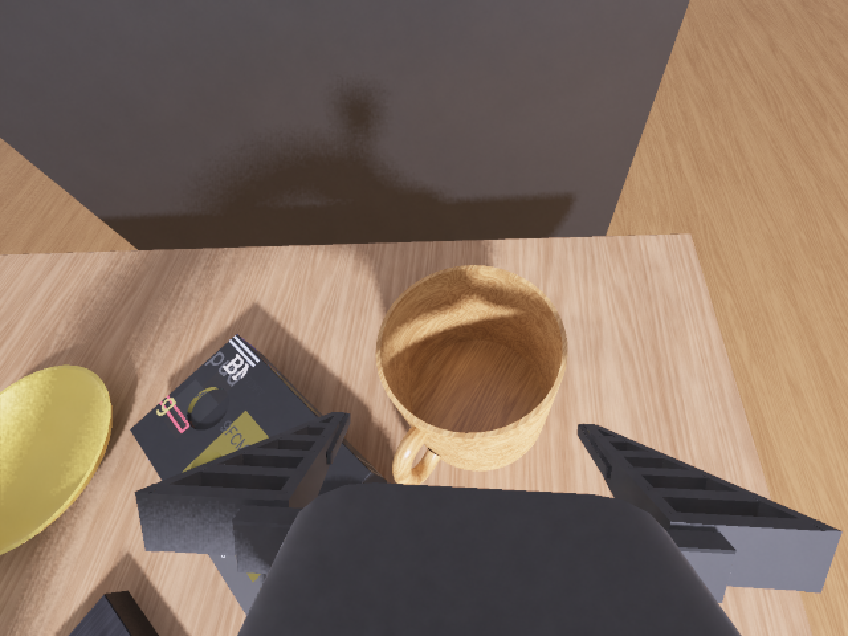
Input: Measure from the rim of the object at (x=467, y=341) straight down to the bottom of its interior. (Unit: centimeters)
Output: 9.2 centimeters
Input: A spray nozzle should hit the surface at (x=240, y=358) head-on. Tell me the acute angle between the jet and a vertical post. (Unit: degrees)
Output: 0 deg
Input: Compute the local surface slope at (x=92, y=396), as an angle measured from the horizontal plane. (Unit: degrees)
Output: 36 deg
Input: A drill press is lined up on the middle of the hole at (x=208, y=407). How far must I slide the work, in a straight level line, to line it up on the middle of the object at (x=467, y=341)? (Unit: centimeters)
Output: 18.4 centimeters
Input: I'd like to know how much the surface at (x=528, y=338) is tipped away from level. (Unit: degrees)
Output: 90 deg
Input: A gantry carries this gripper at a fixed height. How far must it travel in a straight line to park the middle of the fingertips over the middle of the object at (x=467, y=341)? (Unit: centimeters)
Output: 5.2 centimeters
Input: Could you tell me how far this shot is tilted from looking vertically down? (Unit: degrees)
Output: 31 deg
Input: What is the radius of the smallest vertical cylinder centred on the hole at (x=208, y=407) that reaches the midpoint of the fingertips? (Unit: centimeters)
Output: 18.6 centimeters
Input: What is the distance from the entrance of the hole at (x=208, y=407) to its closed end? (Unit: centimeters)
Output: 0.4 centimeters
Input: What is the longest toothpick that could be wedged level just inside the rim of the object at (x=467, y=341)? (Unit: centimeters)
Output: 9.3 centimeters
